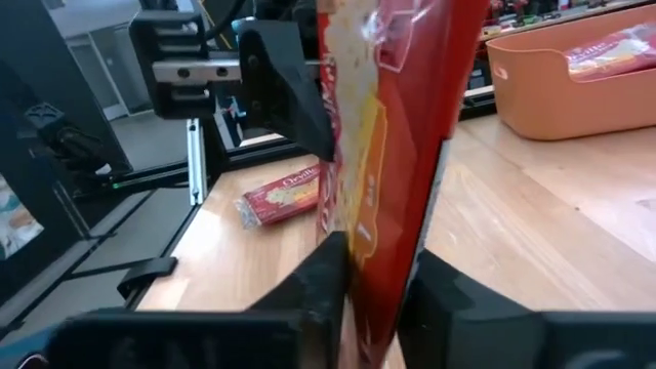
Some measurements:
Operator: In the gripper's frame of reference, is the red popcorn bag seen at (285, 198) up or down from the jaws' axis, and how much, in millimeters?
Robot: down: 99
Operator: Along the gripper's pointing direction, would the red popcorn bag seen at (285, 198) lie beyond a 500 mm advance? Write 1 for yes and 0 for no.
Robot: 0
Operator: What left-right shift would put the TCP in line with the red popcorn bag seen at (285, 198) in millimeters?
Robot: left: 64
